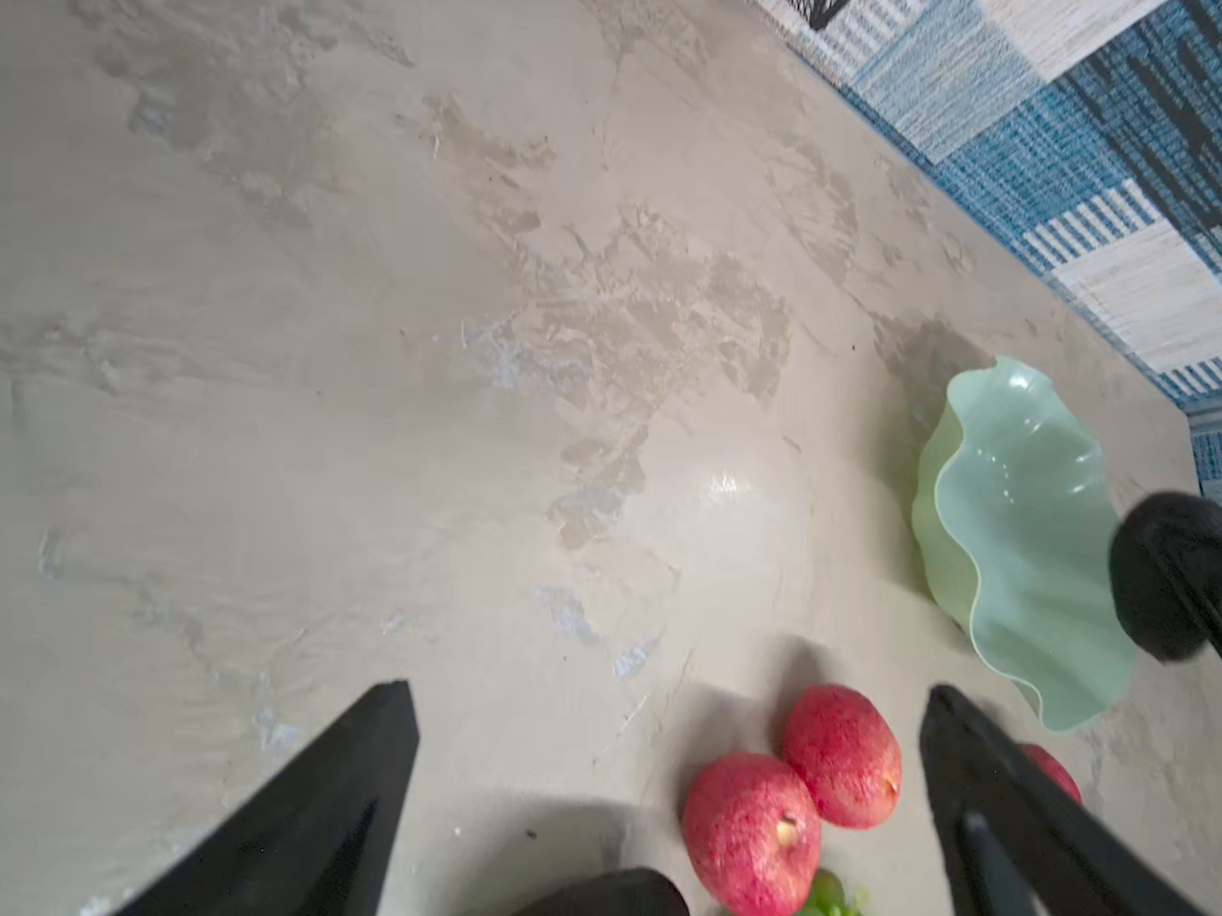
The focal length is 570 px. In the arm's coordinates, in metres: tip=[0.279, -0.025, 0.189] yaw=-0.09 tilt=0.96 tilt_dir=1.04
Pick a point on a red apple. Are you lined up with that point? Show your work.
Red apple: pixel (841, 747)
Spot straight below the gripper: (433, 669)
Gap right in the picture ≈ 0.182 m
Gap up in the picture ≈ -0.038 m
Picture right, in the arm's axes = (cos(yaw), sin(yaw)) = (cos(-0.09), sin(-0.09)) = (0.996, -0.090)
Picture up, in the arm's axes = (-sin(yaw), cos(yaw)) = (0.090, 0.996)
Move = gap right · picture right + gap up · picture up = 0.182 · (0.996, -0.090) + (-0.038) · (0.090, 0.996) = (0.178, -0.054) m
Goal = tip + move = (0.279, -0.025) + (0.178, -0.054) = (0.457, -0.079) m
Distance to move = √(0.178² + (-0.054)²) = 0.186 m
Lined up (within 0.02 m)? 0.186 ≥ 0.02, so no
